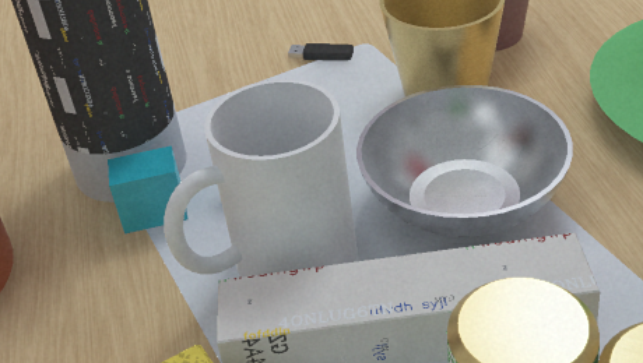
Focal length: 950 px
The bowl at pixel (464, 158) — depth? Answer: Roughly 0.610 m.
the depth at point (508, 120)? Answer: Roughly 0.602 m.
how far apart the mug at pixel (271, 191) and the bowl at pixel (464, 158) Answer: Roughly 0.171 m.
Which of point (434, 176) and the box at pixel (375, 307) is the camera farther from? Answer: Point (434, 176).
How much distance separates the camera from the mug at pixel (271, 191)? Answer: Roughly 0.488 m.
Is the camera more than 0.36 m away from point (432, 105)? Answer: Yes.
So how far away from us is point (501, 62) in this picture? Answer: Roughly 0.700 m.
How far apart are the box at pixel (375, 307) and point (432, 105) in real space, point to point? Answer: Roughly 0.180 m.
